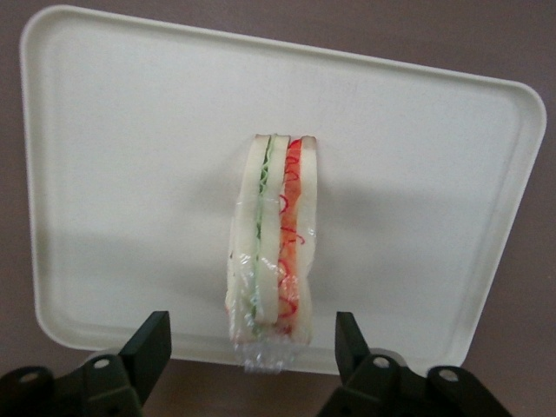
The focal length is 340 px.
Query: How far off are the gripper fingertips from the sandwich near column 271, row 244?
Result: 4.5 centimetres.
Query: Check whether the tray near column 131, row 174 sits less than 7 centimetres away from the jaw tips.
Result: No.
